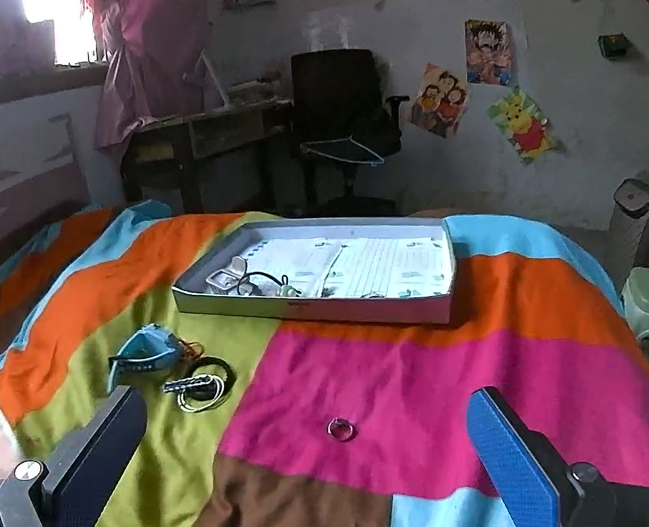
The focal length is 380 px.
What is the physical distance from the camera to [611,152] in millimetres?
1639

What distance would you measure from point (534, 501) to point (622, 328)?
0.458 meters

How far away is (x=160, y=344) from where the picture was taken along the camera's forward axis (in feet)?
1.263

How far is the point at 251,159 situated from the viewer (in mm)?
2303

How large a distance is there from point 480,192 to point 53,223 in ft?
6.836

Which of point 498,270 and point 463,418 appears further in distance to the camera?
point 498,270

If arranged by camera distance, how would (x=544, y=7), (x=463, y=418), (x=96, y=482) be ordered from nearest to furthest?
(x=96, y=482) → (x=463, y=418) → (x=544, y=7)

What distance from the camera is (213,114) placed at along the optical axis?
1.278 m

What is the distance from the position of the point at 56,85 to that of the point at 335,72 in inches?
53.83

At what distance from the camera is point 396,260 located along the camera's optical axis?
1.746 ft

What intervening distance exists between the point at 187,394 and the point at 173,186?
3.697 ft

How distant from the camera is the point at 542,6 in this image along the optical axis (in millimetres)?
1448

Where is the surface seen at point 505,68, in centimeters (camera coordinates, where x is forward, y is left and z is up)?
(169.6, -98.7, 105.8)

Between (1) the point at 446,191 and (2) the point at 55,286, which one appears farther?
(1) the point at 446,191

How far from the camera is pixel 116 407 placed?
0.088 m

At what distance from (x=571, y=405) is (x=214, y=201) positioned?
196.8cm

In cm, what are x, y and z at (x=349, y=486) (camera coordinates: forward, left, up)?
(24.4, -2.0, -16.2)

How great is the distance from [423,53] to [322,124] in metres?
0.722

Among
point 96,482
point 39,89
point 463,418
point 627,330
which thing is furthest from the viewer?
point 39,89

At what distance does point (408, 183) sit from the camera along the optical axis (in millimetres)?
2174

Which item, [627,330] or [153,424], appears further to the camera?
[627,330]

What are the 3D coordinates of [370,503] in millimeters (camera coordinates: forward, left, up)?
(229, -34, -168)

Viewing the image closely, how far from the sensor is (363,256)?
559 millimetres
